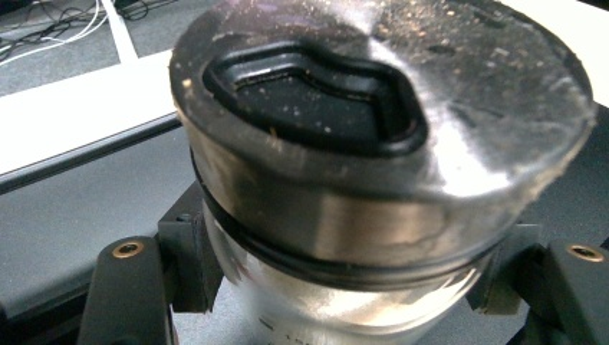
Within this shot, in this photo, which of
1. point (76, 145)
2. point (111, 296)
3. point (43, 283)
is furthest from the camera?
point (76, 145)

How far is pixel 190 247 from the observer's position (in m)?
0.07

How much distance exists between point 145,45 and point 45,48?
0.47m

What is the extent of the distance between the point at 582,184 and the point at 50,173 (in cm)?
36.1

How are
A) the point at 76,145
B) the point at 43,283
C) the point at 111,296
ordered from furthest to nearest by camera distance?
1. the point at 76,145
2. the point at 43,283
3. the point at 111,296

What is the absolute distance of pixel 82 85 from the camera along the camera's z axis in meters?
0.27

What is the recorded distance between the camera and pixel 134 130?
233 millimetres

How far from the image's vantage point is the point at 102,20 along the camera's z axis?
1.66 meters

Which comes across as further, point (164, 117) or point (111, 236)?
point (164, 117)

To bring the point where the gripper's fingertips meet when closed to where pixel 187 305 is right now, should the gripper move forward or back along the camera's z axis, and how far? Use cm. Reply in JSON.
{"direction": "back", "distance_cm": 3.6}

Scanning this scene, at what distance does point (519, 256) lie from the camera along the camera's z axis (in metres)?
0.07

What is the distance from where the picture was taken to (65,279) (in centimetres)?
16.1

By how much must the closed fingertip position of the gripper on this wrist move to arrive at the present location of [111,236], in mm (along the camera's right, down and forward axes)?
(-120, 29, 63)

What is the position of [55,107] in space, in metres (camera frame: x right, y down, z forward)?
(-0.197, -0.052, 0.245)

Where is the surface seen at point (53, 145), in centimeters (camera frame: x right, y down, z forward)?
(-17.9, -1.9, 22.0)

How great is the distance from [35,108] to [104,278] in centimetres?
26.0

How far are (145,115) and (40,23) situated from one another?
6.296ft

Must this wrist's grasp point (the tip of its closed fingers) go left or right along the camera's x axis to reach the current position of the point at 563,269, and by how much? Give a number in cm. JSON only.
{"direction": "right", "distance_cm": 4.1}

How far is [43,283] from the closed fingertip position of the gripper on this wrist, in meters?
0.16

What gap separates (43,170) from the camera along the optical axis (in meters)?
0.21

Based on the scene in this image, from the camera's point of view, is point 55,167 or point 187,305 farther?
point 55,167

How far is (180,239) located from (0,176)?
0.21 meters

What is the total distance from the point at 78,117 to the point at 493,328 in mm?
305

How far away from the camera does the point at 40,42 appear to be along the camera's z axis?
1.53m

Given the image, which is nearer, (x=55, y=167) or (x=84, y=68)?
(x=55, y=167)

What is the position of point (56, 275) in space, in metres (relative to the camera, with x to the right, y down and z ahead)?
(-0.130, 0.054, 0.162)

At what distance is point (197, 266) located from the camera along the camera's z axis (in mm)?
74
